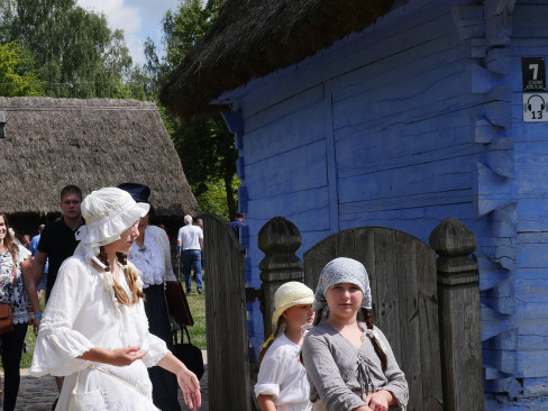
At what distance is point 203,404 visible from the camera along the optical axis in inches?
370

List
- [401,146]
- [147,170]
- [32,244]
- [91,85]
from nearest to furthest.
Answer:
[401,146]
[32,244]
[147,170]
[91,85]

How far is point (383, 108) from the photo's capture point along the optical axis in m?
7.54

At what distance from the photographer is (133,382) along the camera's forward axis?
402cm

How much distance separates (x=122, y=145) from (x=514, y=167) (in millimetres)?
19959

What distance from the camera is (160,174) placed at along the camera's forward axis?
2538 cm

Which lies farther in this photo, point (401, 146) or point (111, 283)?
point (401, 146)

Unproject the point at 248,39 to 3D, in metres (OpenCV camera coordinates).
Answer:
(-0.21, -1.30, 7.96)

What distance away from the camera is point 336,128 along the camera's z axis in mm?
8316

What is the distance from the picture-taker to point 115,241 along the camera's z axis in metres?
4.10

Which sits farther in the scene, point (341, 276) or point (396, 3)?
point (396, 3)

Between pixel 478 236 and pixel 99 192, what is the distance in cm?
297

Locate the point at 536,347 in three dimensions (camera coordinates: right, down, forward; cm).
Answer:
(161, 88, 624)

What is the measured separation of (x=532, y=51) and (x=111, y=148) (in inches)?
778

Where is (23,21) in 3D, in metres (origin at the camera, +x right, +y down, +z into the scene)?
(-11.40, -8.34, 45.08)

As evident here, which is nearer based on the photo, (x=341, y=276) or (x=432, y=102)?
(x=341, y=276)

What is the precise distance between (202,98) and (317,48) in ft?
8.08

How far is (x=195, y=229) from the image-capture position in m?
20.5

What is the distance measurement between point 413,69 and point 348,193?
55.8 inches

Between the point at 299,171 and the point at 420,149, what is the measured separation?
7.71 ft

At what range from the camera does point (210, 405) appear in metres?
7.11

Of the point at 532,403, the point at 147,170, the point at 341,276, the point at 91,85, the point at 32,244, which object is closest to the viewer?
the point at 341,276

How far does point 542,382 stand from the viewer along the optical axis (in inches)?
245
